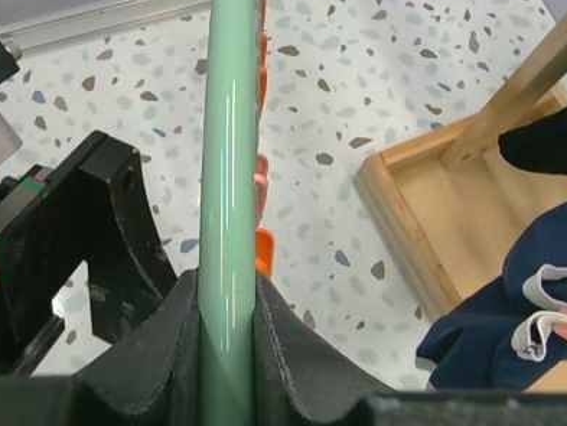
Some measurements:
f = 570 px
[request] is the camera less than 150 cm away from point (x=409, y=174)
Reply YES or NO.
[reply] YES
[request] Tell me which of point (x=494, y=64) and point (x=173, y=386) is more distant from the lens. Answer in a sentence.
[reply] Point (x=494, y=64) is the farther one.
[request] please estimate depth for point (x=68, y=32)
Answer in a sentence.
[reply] It's roughly 64.4 cm from the lens.
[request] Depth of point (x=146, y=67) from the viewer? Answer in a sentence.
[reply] Its depth is about 62.8 cm.
